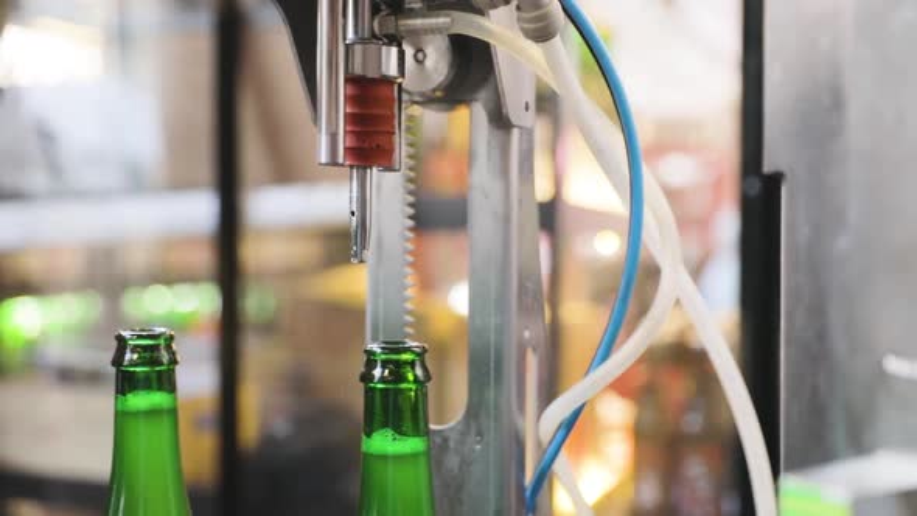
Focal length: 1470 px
How wide is the stainless steel rod at (359,212), for grasping purposes?
=> Looks like 0.008 m.
How wide is the bottle neck at (395,390), for grasping purposes?
=> Looks like 0.027 m.
What's the distance from my viewpoint to the bottle neck at (395,390)?
=> I'd say 0.635 m.
In three-dimensional space, how far apart are the bottle neck at (395,390) and the stainless steel rod at (359,212)?
=> Looks like 0.081 m.
I'd like the distance from the camera to the bottle mouth opening at (145,348).
=> It's roughly 0.675 m from the lens.
